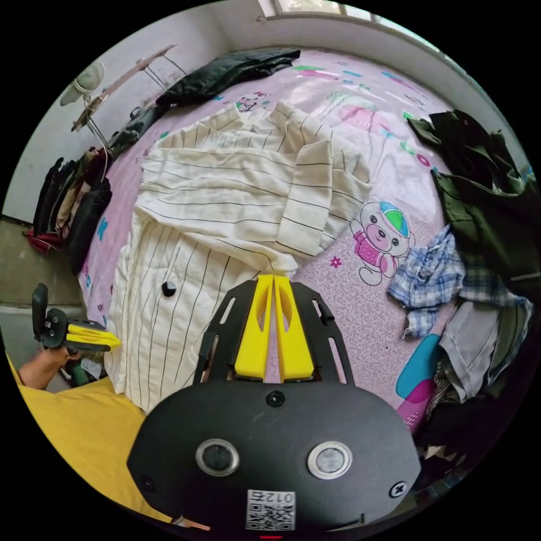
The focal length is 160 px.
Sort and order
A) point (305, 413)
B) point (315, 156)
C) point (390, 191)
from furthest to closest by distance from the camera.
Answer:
1. point (390, 191)
2. point (315, 156)
3. point (305, 413)

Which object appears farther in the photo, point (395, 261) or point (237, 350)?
point (395, 261)

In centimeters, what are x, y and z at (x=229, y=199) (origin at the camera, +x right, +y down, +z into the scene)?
(-5.7, -10.7, 20.5)

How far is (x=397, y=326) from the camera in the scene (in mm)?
167

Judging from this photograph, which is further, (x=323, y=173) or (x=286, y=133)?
(x=286, y=133)

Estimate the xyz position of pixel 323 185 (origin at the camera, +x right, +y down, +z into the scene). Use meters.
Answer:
(0.063, -0.105, 0.163)

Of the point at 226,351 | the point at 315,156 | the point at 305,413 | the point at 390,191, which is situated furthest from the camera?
the point at 390,191

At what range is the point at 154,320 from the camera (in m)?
0.21

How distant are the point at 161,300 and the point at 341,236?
0.882ft

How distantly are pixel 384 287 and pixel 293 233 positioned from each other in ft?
0.46

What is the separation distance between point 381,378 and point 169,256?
1.222 feet

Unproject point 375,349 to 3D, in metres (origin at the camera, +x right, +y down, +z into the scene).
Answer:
(0.141, 0.099, 0.170)

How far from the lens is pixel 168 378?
8.05 inches

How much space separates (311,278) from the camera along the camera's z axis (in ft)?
0.62

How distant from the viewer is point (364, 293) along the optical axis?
180mm

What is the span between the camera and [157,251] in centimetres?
23.7

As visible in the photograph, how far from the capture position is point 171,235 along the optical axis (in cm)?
23.3

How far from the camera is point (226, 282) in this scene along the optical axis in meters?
0.20

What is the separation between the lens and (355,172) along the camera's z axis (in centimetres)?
15.6

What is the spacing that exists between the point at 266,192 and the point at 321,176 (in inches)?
2.93

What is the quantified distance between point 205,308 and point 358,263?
0.696ft

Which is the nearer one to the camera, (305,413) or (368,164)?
(305,413)
